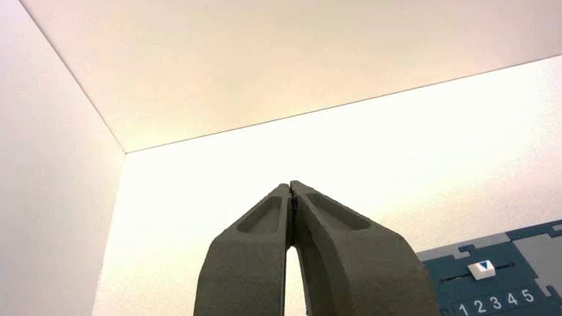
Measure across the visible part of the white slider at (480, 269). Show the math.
Real span ≈ 2.1 cm
Edge pixels: (471, 272), (494, 267)
Apparent span = sqrt((494 - 471)^2 + (272 - 267)^2) = 24 px
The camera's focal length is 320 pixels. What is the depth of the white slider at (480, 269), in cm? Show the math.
Distance from the camera = focal length * real span / apparent span = 320 * 2.1 / 24 = 28.0 cm
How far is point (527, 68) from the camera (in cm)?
61.2
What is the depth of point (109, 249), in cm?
48.9
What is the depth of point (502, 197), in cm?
44.4
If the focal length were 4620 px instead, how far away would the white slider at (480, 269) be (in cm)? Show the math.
Distance from the camera = focal length * real span / apparent span = 4620 * 2.1 / 24 = 404.2 cm
